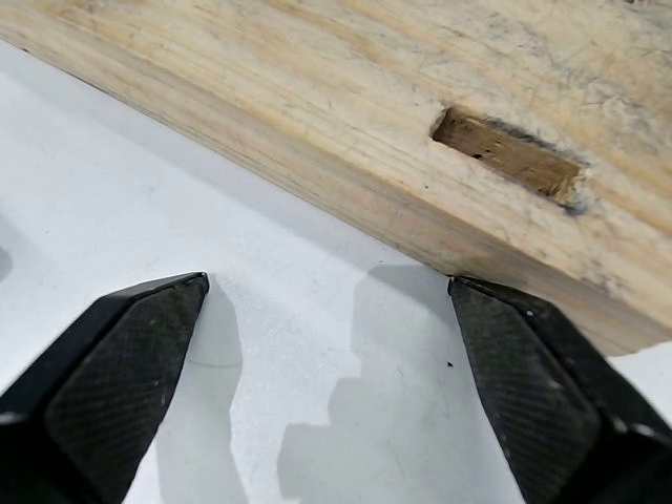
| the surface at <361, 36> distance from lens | 8.8 centimetres |
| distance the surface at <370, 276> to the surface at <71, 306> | 9.3 centimetres |
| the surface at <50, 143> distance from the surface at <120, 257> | 5.6 centimetres |
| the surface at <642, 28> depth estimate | 9.9 centimetres |
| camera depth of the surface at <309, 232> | 10.9 centimetres |
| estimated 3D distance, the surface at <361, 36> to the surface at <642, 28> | 9.3 centimetres |
